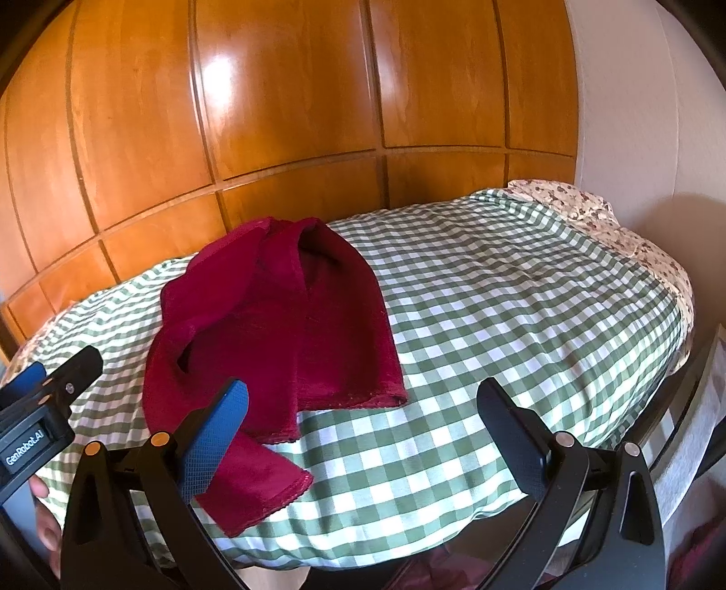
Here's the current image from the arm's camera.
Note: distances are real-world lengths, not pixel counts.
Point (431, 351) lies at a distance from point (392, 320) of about 7.0 cm.
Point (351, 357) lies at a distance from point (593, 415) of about 28.2 cm.
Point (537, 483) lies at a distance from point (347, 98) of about 73.7 cm.
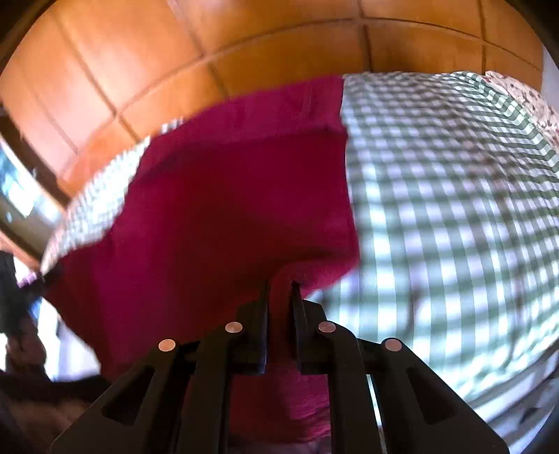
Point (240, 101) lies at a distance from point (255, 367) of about 38.7 cm.
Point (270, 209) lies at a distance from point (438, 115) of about 31.5 cm.
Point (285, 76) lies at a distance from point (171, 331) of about 58.2 cm.
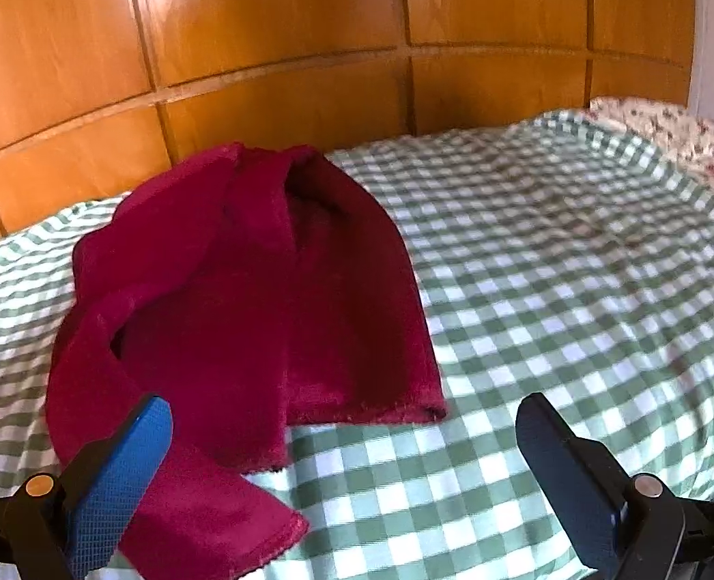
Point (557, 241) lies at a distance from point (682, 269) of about 15.3 cm.
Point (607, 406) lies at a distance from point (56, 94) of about 85.1 cm.
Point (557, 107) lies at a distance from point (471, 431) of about 78.7 cm.
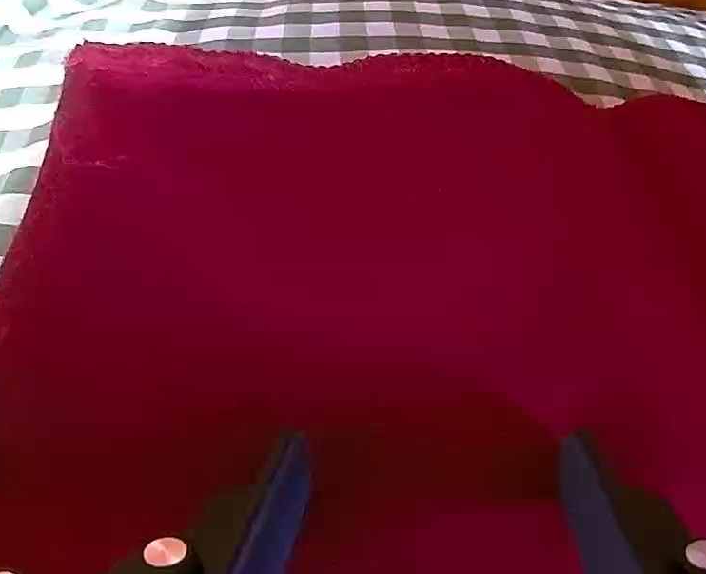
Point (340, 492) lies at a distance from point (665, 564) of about 6.9 cm.
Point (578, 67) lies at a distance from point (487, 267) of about 19.7 cm.
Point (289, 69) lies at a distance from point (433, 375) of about 12.3 cm.
